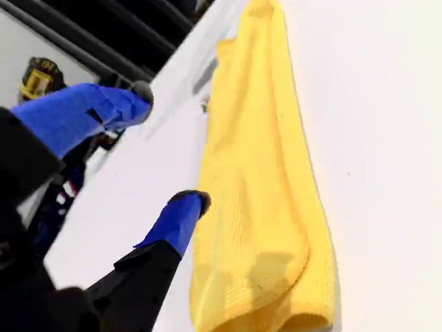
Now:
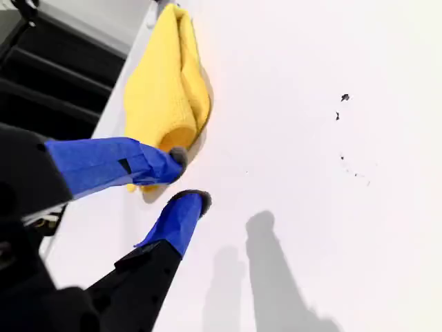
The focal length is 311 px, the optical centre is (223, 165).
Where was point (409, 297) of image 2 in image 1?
out of view
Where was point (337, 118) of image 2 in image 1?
out of view
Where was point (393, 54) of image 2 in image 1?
out of view
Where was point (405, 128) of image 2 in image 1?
out of view
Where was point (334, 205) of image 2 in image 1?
out of view
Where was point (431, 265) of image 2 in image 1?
out of view
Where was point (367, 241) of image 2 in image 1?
out of view
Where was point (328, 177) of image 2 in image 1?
out of view
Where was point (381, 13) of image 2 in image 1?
out of view
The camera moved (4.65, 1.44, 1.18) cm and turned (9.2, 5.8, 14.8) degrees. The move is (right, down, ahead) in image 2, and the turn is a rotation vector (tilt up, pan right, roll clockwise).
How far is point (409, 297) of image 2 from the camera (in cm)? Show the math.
Same point in image 1: out of view, so can't triangulate
Depth: about 10.0 cm
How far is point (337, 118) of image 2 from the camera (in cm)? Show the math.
Same point in image 1: out of view, so can't triangulate
Depth: about 14.7 cm
